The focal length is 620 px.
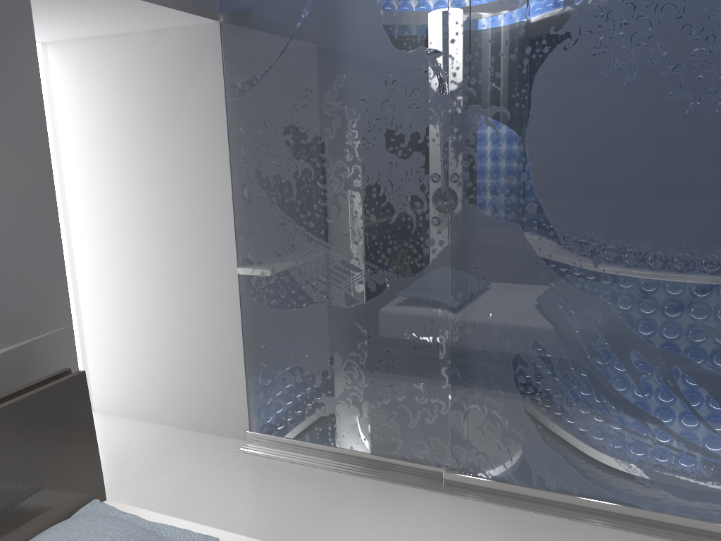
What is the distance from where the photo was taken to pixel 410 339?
265 centimetres

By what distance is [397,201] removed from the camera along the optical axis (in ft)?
8.35

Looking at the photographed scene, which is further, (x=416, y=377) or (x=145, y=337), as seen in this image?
(x=145, y=337)

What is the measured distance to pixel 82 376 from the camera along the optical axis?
188 centimetres

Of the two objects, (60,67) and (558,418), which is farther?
(60,67)

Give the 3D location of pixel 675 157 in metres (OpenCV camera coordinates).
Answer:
(1.06, -0.38, 2.09)

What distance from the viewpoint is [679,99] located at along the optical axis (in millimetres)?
2054

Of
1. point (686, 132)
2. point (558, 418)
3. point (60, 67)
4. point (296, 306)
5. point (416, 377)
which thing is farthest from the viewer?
point (60, 67)

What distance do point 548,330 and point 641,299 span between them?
1.14 feet

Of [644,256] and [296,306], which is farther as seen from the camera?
[296,306]

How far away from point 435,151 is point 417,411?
3.65 feet

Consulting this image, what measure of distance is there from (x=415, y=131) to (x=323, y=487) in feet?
5.13

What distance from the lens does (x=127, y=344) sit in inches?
132

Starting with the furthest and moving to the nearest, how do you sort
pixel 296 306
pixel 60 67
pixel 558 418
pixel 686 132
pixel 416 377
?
1. pixel 60 67
2. pixel 296 306
3. pixel 416 377
4. pixel 558 418
5. pixel 686 132

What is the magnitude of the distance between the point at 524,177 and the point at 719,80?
2.22 feet

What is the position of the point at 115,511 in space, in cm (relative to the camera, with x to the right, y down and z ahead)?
(-68, 67, 174)

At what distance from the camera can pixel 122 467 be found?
294cm

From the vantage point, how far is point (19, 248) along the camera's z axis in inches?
75.0

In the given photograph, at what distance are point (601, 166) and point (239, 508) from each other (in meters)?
1.95

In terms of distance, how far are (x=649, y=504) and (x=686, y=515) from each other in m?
0.13

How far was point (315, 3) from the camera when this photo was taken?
99.0 inches

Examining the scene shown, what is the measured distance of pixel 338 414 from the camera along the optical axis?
2876mm

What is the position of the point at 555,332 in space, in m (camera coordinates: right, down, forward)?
(0.74, 0.24, 2.37)
